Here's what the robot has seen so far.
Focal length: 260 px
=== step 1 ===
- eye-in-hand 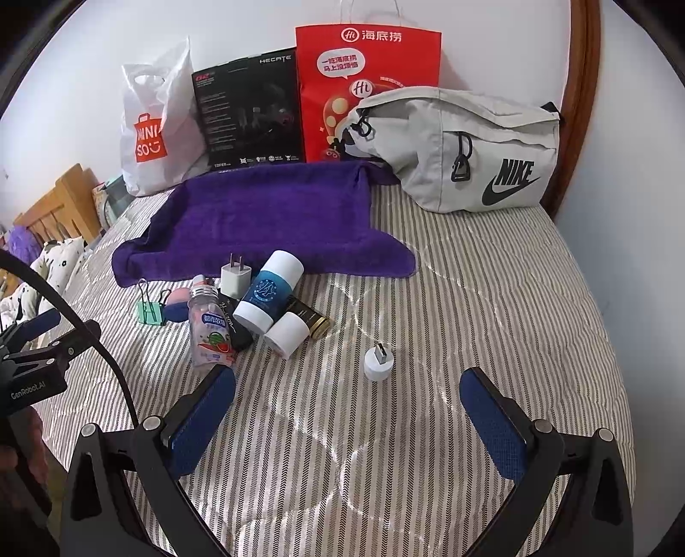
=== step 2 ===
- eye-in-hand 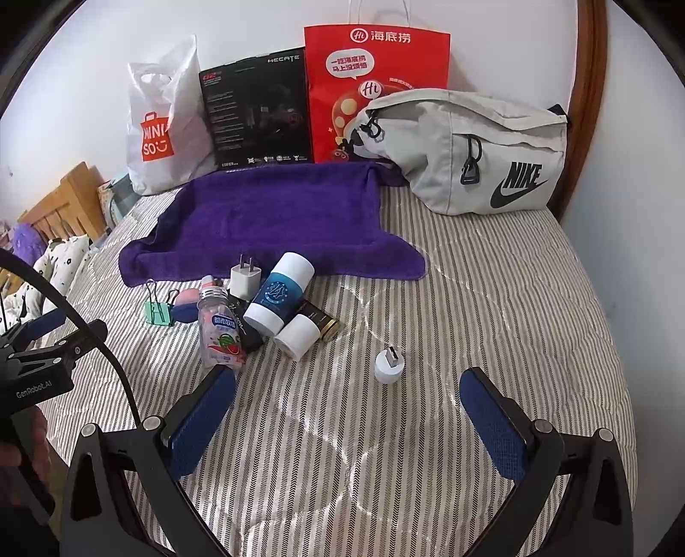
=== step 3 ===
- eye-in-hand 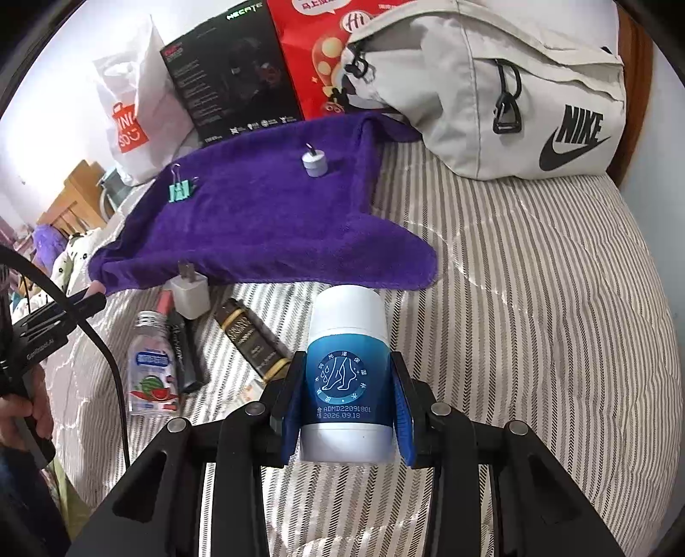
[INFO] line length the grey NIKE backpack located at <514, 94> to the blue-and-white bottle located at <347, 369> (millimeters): 232
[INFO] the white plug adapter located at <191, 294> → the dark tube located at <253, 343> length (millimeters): 67
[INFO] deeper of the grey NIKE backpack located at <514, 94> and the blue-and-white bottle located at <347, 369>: grey NIKE backpack
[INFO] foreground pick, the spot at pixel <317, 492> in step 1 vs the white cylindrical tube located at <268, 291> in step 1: spot at pixel <317, 492> in step 1
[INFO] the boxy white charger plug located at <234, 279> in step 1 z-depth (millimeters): 249
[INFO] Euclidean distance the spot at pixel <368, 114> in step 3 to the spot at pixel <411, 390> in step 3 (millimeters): 277
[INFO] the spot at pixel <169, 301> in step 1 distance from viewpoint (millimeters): 245
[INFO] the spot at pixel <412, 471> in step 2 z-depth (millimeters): 162
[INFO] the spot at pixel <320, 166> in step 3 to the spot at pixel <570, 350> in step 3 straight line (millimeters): 271
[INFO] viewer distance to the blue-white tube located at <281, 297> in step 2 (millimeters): 221
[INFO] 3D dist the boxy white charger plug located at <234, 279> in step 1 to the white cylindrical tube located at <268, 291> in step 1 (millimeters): 55
